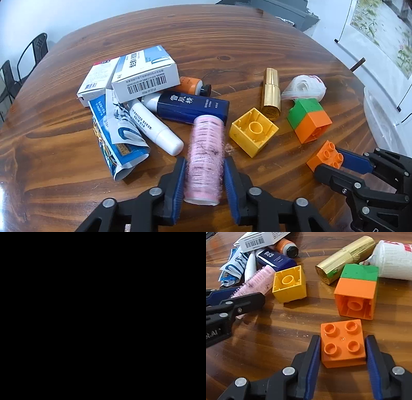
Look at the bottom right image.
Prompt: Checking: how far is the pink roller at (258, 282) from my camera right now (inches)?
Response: 7.2 in

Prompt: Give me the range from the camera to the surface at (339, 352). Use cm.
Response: 11.1 cm

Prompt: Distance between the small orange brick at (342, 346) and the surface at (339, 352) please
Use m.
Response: 0.005 m

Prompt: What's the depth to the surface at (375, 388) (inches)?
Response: 3.0 in

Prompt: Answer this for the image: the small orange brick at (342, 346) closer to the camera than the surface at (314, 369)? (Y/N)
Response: N

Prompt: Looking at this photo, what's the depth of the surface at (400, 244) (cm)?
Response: 12.4 cm

